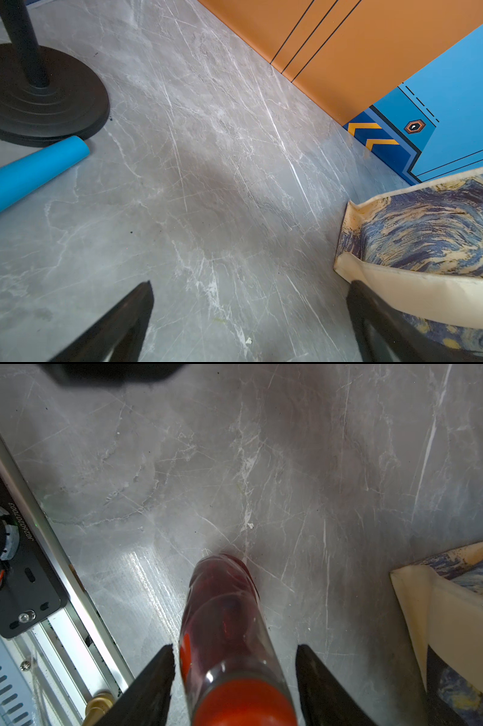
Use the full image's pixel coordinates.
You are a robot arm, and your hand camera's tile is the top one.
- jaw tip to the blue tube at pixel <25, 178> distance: 212 millimeters
